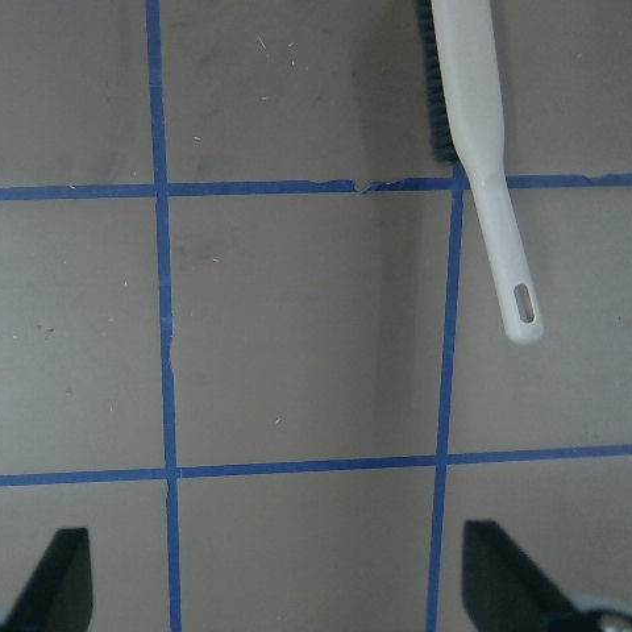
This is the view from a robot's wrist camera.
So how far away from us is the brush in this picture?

~16.6 in.

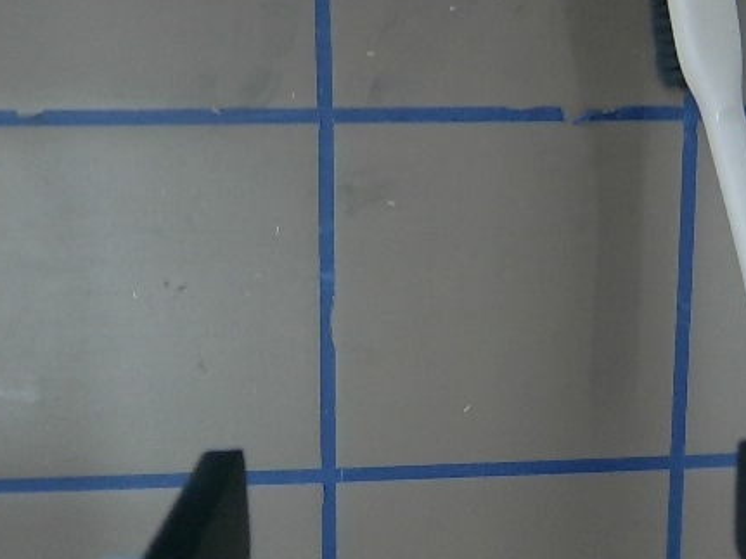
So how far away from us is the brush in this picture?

~18.3 in.

